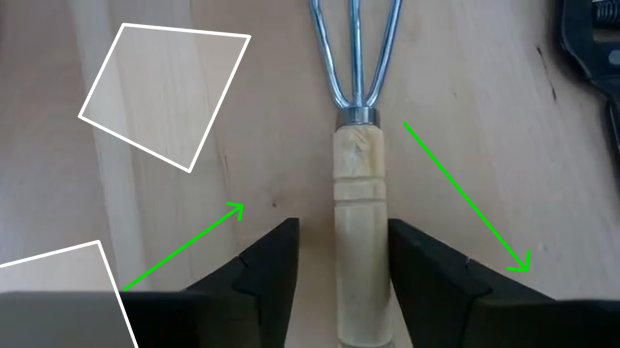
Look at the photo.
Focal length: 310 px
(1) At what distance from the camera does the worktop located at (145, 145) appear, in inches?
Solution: around 4 in
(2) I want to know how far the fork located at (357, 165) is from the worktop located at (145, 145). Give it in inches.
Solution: around 3 in
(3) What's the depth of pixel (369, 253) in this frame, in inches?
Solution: around 4 in
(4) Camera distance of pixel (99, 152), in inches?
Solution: around 4 in
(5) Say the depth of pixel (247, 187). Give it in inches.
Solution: around 4 in
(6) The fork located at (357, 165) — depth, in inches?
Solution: around 4 in
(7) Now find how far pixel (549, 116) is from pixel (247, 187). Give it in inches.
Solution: around 4 in
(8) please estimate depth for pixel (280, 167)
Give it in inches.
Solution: around 4 in
